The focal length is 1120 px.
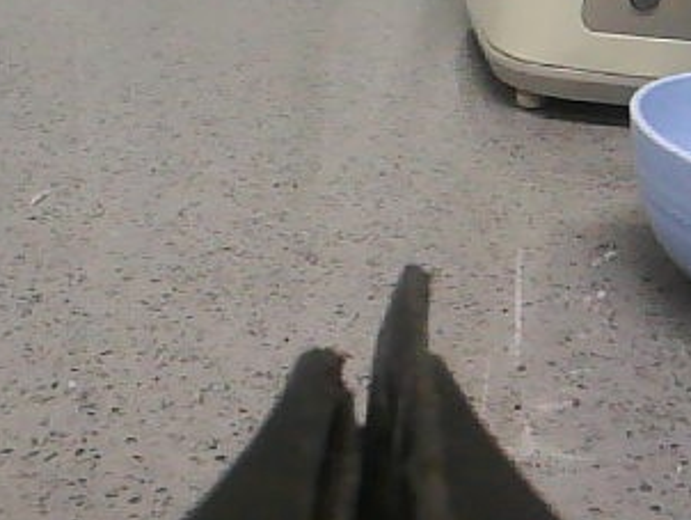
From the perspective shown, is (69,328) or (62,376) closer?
(62,376)

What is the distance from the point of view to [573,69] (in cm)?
49.6

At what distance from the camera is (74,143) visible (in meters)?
0.45

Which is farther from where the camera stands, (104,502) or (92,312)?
(92,312)

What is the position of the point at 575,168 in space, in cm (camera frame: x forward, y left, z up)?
(45.9, -9.4, 3.8)

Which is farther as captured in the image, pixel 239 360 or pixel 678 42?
pixel 678 42

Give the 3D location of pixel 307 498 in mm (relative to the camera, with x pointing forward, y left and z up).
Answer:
(83, 3, -17)

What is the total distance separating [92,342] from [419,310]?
0.21 meters

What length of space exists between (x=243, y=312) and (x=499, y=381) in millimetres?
78

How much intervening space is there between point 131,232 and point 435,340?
11.4cm

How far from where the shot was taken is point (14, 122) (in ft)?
1.53

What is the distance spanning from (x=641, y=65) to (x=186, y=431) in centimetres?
29.9

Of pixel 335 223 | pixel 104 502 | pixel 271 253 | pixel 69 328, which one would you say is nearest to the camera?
pixel 104 502

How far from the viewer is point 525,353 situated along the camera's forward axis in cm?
32.1

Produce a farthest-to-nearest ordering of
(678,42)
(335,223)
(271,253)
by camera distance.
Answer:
(678,42) > (335,223) > (271,253)

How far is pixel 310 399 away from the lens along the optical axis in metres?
0.10

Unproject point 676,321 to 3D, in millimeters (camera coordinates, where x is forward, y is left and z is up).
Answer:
(345, -101, -19)

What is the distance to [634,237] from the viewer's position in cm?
40.2

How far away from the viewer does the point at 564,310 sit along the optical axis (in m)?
0.35

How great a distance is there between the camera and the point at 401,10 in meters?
0.69

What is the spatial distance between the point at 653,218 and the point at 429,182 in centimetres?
11.4

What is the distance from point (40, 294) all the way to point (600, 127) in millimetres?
277

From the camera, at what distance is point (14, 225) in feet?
1.24
